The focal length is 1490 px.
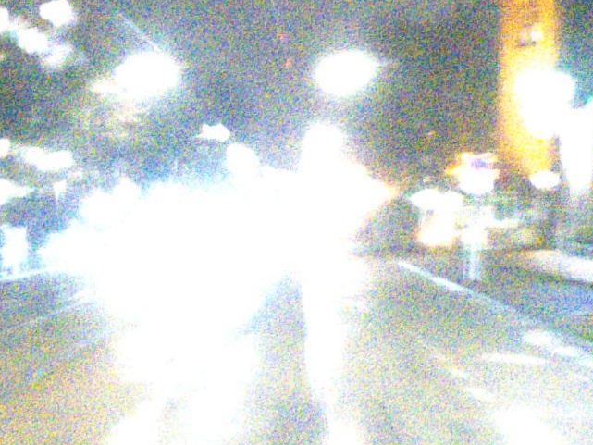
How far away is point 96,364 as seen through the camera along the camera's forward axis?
1730 cm

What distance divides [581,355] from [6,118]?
104 feet

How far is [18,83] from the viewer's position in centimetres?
4844

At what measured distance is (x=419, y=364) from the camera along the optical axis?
17413 millimetres

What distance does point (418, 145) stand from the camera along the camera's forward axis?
40329 millimetres

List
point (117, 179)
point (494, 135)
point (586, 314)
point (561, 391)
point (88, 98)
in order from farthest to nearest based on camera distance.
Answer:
point (117, 179)
point (88, 98)
point (494, 135)
point (586, 314)
point (561, 391)

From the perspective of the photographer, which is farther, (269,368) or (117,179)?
(117,179)

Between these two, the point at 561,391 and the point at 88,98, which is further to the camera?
the point at 88,98

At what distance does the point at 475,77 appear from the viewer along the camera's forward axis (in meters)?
40.1

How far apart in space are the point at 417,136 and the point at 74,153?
34834 millimetres

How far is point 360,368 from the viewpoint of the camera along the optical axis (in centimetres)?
1724

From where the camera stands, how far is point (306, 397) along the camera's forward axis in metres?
14.0

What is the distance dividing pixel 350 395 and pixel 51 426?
344 centimetres

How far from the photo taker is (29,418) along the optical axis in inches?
485

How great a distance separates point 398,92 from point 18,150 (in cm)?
1501

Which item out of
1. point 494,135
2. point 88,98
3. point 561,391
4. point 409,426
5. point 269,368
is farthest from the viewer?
point 88,98

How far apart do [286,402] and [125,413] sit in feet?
5.88

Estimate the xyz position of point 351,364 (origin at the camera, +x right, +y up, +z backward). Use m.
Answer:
(0.62, -1.51, -16.76)

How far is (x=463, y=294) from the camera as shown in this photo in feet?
132

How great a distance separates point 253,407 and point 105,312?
5996cm

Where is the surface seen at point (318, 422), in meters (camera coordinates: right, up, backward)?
(0.18, -1.52, -11.94)

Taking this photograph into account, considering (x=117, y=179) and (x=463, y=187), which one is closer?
(x=463, y=187)

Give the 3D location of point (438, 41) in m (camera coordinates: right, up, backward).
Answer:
(3.81, 4.65, -40.10)
